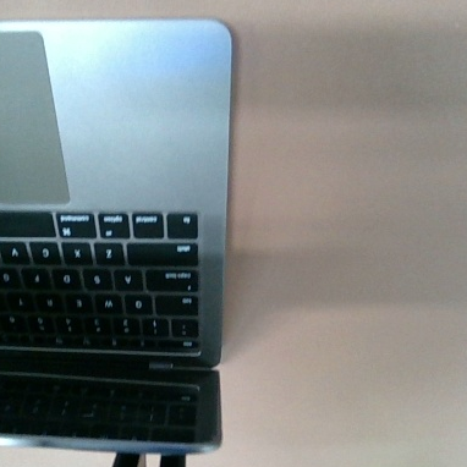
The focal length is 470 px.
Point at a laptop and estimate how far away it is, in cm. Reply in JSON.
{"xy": [11, 185], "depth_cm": 25.3}
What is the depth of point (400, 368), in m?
0.325
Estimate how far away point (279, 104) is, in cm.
22.9
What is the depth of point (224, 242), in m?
0.268
